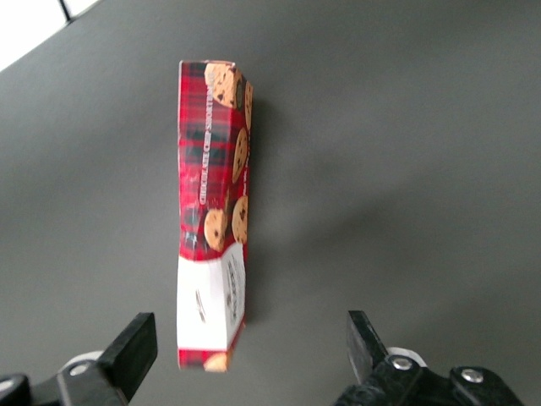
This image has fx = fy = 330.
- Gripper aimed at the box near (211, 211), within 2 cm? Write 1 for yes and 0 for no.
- 0
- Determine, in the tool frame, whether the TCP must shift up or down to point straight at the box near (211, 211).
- up
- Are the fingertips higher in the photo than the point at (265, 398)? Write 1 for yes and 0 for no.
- 1
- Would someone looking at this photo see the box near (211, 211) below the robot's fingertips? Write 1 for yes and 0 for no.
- 0
